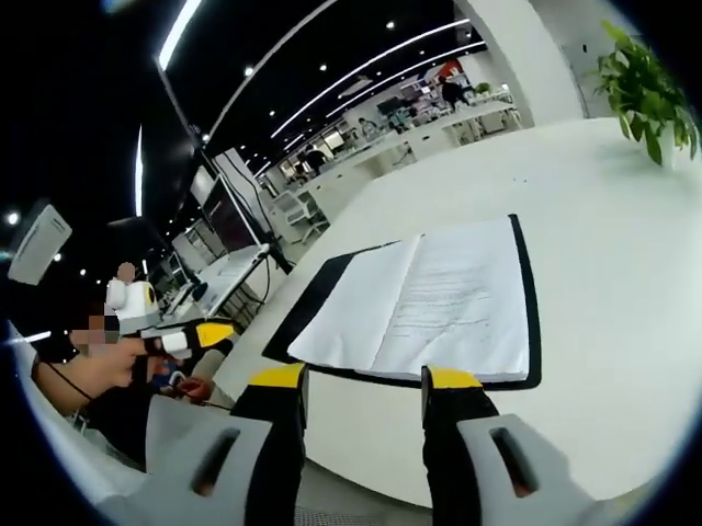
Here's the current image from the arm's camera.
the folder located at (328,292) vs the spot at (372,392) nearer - the spot at (372,392)
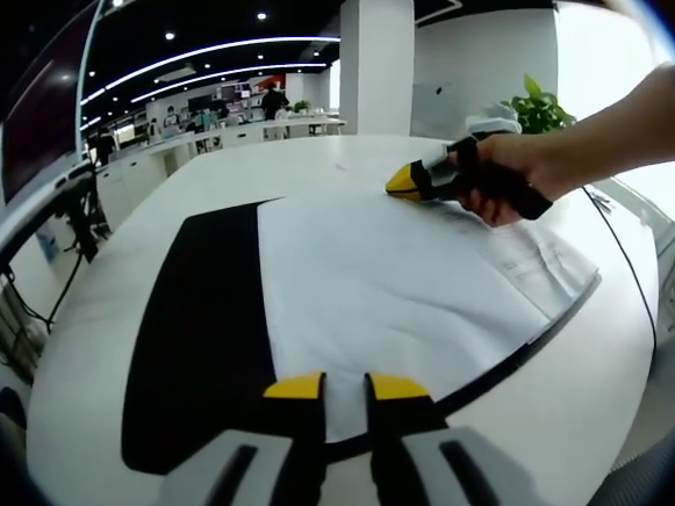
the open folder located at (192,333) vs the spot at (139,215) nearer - the open folder located at (192,333)
